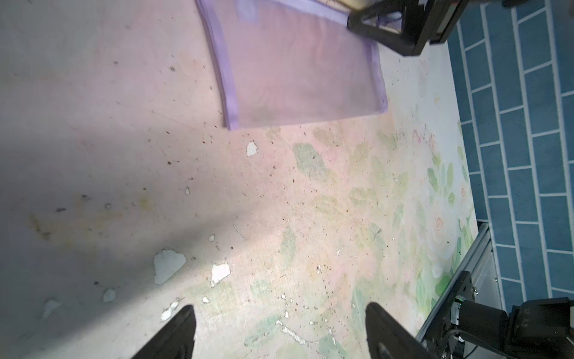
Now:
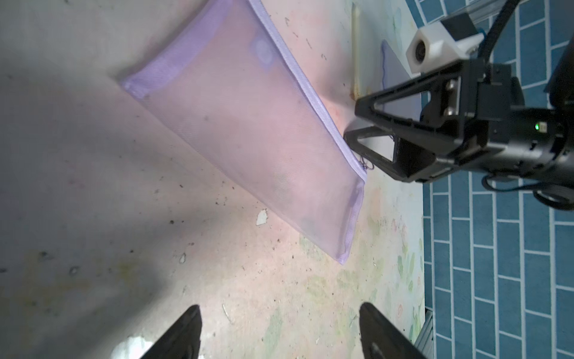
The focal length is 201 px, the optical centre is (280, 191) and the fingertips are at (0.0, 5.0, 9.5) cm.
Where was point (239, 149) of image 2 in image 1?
[212, 90]
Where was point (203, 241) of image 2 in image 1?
[201, 176]
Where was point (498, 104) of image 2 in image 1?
out of view
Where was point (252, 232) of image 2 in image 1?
[245, 163]
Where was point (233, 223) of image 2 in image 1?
[224, 157]
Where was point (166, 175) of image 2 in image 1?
[152, 125]
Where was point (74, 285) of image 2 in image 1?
[112, 216]
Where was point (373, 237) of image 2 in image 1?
[388, 152]
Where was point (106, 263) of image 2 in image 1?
[128, 199]
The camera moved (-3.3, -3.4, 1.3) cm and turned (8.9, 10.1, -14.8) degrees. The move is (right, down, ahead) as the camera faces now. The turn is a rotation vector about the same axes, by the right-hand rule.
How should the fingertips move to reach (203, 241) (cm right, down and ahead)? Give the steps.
In image 1: (201, 176)
Lens distortion: small
Without the rotation = (201, 176) rotated by (-8.9, -10.1, 14.8) degrees = (161, 181)
Shift in y = 181 - 241 = -60 px
Pixels from centre = 181 - 191 = -10 px
Depth = (focal length * move down - pixels from centre * move ahead) / shift = (201 * (-3.4) - (-10) * 1.3) / (-60) = (-683.4 - (-13)) / (-60) = -670.4 / (-60) = 11.2 cm
Right of the camera ≈ -4.3 cm
Down from the camera ≈ 2.6 cm
From the fingertips = (right, down, depth) - fingertips = (-4.3, 2.6, 11.2) - (0.0, 5.0, 9.5) = (-4.3, -2.4, 1.7) cm
Between the fingers? no
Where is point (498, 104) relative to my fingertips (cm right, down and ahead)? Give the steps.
In image 1: out of view, so can't triangulate
Estimated depth ≈ 13.0 cm
Right of the camera ≈ 14.1 cm
Down from the camera ≈ -5.3 cm
From the fingertips = (right, down, depth) - fingertips = (14.1, -5.3, 13.0) - (0.0, 5.0, 9.5) = (14.1, -10.3, 3.5) cm
Between the fingers? no
